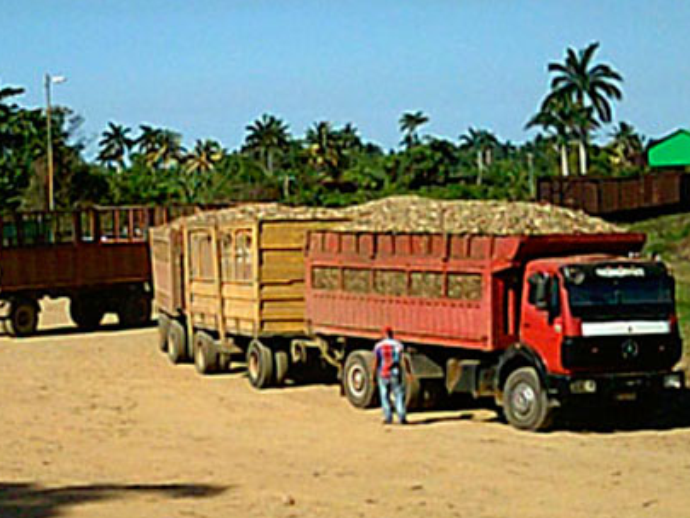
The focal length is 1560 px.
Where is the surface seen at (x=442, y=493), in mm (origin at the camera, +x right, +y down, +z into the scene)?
(1021, 2463, 16371)

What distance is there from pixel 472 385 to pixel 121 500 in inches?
290

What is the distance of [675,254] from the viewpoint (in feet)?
189

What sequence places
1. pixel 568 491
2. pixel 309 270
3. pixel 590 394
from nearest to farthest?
pixel 568 491 → pixel 590 394 → pixel 309 270

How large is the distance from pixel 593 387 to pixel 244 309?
815cm

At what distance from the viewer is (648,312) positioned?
20.4 meters

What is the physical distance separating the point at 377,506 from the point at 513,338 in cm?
625

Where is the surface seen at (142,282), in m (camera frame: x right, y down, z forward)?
(-5.12, 0.58, 39.48)

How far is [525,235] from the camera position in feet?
69.5

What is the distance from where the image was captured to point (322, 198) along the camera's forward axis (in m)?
75.5

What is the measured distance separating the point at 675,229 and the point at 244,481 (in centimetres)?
4827

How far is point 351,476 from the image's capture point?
1761 centimetres

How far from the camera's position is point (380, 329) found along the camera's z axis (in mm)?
23391

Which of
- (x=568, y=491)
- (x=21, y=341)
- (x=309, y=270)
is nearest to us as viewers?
(x=568, y=491)

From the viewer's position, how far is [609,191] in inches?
2539

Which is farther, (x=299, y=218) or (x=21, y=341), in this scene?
(x=21, y=341)

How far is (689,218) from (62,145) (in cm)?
3075

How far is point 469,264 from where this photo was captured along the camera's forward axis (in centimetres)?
2164

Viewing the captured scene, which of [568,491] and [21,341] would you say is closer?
[568,491]

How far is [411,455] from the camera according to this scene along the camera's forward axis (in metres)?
19.2

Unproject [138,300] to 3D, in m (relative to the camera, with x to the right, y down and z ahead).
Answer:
(-5.29, 1.07, 40.14)

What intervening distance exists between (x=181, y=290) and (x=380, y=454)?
38.5 feet

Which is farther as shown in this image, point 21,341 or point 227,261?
point 21,341
